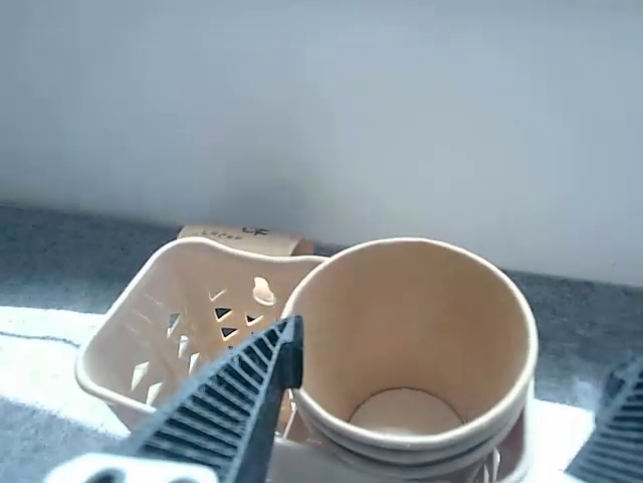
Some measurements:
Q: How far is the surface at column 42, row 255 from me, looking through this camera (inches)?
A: Approximately 16.9 in.
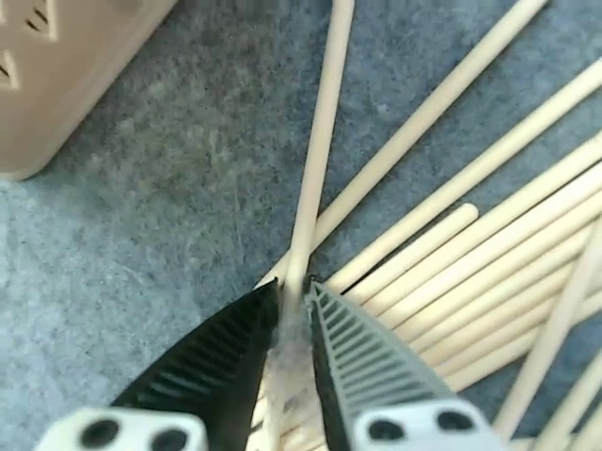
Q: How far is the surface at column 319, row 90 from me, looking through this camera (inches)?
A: Approximately 4.7 in.
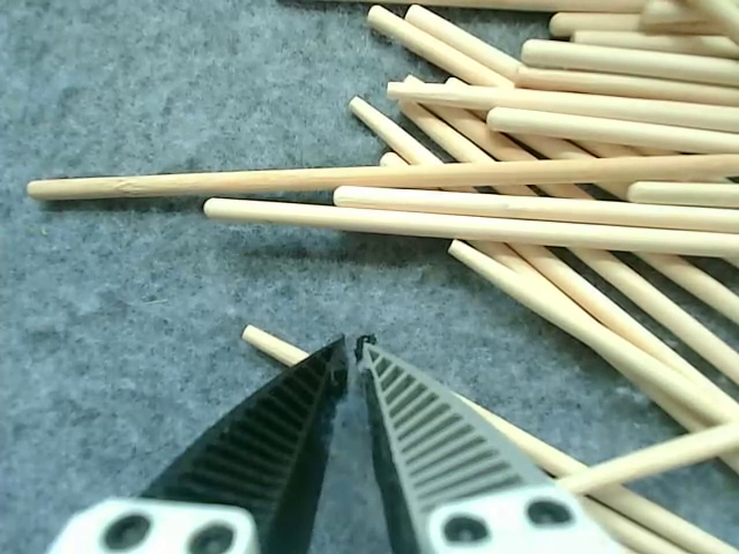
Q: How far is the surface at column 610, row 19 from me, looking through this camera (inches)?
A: Approximately 5.2 in.
